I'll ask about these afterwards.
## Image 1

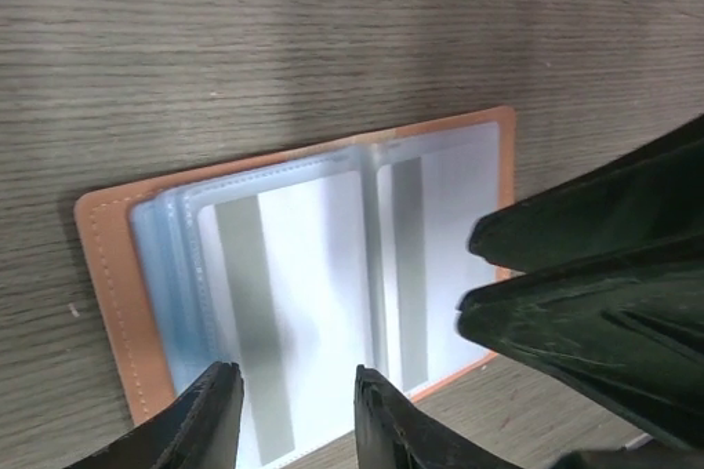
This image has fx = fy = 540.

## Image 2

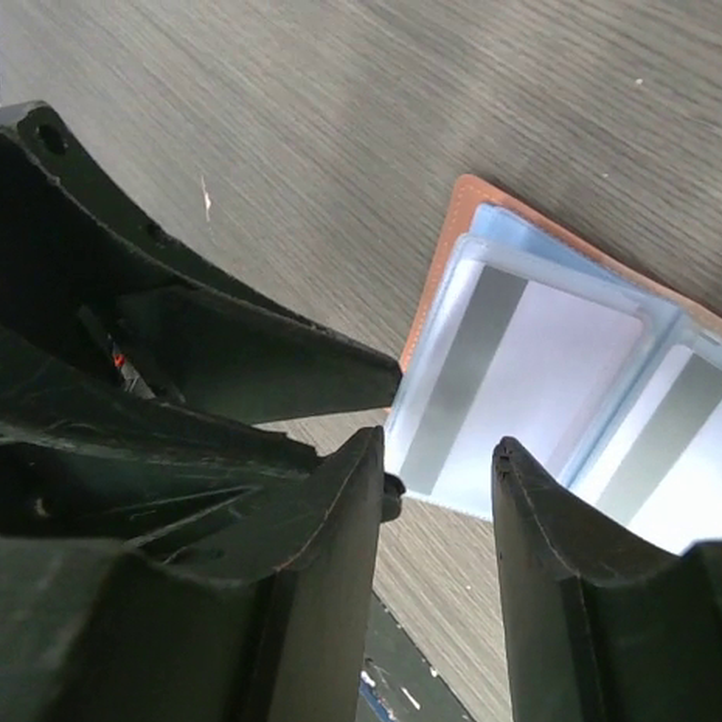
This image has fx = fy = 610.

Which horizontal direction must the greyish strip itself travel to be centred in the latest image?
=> Left
